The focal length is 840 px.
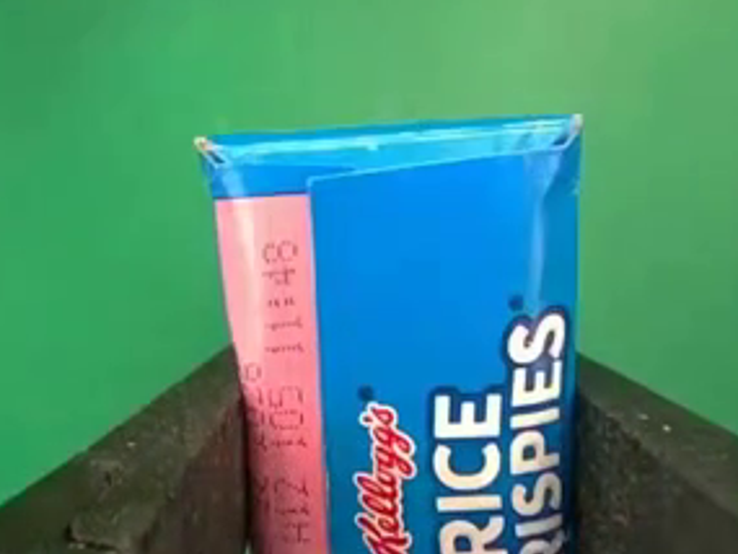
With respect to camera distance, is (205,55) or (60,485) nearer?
(60,485)

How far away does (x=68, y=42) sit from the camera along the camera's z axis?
0.30 m

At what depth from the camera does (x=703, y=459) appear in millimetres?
76

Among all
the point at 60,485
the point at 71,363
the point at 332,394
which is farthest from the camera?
the point at 71,363

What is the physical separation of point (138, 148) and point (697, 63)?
0.696 feet

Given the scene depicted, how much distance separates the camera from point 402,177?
0.281 feet

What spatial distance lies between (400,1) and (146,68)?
0.322ft

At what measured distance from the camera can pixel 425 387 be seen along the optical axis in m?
0.09

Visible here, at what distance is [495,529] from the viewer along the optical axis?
0.09 metres

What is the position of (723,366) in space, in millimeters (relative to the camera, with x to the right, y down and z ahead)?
(130, 32, 316)

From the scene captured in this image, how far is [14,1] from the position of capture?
30.1 centimetres

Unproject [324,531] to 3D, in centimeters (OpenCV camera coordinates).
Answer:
(-0.5, 2.7, 9.0)

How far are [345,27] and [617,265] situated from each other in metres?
0.13

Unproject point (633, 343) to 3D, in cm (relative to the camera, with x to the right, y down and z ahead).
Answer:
(9.6, 2.4, 31.4)

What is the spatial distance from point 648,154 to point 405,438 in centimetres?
25.8

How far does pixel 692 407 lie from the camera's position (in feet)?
1.03

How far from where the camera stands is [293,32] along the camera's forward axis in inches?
12.14

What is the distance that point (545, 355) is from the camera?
3.47 inches

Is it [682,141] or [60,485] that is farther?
[682,141]

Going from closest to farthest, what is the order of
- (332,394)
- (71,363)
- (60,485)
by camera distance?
(60,485), (332,394), (71,363)

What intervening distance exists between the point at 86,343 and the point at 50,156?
7.0 centimetres

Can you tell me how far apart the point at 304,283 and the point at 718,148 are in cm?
27.3

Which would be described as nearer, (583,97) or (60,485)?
(60,485)
